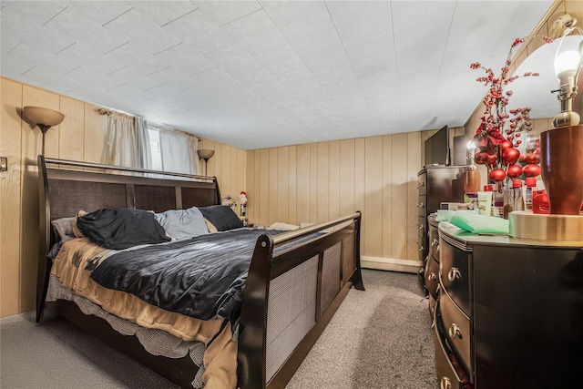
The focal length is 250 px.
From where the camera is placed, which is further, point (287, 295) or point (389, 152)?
point (389, 152)

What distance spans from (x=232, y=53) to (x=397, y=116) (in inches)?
89.8

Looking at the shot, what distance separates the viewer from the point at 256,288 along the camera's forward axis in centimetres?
111

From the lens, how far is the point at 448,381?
3.26 feet

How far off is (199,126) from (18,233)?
7.33ft

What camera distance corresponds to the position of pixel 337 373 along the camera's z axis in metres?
1.62

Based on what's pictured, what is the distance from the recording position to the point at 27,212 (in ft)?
7.85

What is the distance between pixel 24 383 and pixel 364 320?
249cm

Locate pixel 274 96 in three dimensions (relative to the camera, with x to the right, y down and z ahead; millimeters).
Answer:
(-179, -1044, 2619)

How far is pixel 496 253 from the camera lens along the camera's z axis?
2.61ft

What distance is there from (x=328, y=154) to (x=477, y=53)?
9.46 ft

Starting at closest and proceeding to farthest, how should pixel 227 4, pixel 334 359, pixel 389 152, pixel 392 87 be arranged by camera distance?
pixel 227 4 → pixel 334 359 → pixel 392 87 → pixel 389 152

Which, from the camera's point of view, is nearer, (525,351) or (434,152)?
(525,351)

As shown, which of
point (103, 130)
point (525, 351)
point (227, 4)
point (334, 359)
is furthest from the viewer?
point (103, 130)

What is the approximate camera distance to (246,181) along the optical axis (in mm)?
5363

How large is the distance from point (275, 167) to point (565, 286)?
455 centimetres

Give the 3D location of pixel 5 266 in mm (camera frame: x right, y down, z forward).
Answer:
(-2632, 663, 2273)

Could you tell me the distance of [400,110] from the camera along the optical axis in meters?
3.02

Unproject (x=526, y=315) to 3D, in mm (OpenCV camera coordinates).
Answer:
(729, 375, 764)

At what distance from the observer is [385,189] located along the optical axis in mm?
4152

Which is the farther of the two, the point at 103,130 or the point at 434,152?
the point at 434,152

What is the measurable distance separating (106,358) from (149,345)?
689 millimetres

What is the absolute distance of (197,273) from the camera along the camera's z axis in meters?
1.45
